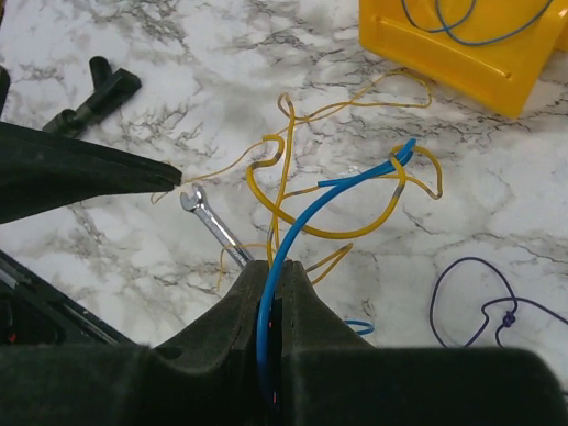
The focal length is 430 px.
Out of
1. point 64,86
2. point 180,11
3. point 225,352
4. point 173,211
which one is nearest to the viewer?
point 225,352

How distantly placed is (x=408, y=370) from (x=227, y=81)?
38.8 cm

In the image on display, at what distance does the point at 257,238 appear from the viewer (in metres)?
0.36

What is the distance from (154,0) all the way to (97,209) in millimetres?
229

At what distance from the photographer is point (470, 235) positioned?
0.28 meters

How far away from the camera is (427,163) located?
11.71 inches

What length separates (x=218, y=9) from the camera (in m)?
0.41

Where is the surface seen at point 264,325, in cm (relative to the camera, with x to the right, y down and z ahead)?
(-0.4, 2.5, 9.6)

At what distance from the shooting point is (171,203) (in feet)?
1.34

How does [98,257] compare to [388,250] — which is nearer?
[388,250]

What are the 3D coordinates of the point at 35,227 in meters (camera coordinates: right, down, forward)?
(-0.291, 0.017, 0.509)

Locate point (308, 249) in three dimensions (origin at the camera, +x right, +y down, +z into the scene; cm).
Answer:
(1.9, 2.9, 33.5)

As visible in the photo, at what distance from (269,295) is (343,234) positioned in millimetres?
216

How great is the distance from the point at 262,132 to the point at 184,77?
0.11 meters

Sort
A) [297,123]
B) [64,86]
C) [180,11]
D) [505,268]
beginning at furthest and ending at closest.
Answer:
1. [64,86]
2. [180,11]
3. [297,123]
4. [505,268]

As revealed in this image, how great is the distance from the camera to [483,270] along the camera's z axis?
0.27 metres

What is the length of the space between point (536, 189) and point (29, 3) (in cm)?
64.1

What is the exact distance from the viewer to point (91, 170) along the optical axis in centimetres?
12.4

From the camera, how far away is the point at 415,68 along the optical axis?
11.14 inches

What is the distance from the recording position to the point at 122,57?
46.8cm

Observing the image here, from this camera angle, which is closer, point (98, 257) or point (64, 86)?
point (98, 257)

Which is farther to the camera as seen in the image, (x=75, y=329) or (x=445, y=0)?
(x=75, y=329)

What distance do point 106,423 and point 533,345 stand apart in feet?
0.93
